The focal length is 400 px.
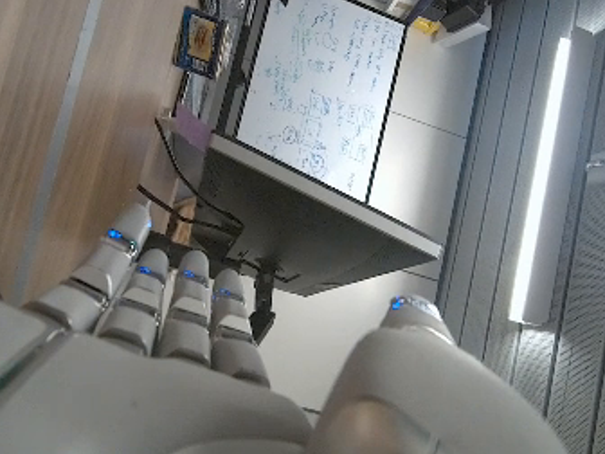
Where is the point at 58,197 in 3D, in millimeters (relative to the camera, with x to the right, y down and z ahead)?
(-171, -19, 266)

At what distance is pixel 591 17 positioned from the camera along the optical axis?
1988 millimetres

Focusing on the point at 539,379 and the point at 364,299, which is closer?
the point at 539,379

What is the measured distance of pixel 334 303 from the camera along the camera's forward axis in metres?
2.328

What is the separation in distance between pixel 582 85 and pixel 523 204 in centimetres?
51.3

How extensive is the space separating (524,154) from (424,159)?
58.1 centimetres

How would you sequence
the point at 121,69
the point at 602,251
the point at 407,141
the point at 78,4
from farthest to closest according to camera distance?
the point at 407,141
the point at 602,251
the point at 121,69
the point at 78,4

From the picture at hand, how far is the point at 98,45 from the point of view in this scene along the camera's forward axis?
28.2 cm

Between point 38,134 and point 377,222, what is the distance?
0.446 metres

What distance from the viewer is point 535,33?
2.330 meters

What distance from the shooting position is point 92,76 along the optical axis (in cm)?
28.5

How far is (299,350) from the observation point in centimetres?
224.4

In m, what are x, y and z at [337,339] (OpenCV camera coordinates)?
(0.194, 0.611, 2.302)

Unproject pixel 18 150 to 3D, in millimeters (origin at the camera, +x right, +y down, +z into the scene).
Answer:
(-152, -38, 204)

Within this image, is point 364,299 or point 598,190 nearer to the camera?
point 598,190

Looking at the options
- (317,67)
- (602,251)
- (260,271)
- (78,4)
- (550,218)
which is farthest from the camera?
(317,67)

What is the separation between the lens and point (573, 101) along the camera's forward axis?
6.226ft

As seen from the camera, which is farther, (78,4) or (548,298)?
(548,298)

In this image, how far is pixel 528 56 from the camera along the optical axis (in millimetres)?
2332

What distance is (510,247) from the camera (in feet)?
6.787

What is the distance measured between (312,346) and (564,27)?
193.3 centimetres

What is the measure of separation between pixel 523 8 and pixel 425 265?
4.725 ft

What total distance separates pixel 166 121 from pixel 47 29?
1.549ft
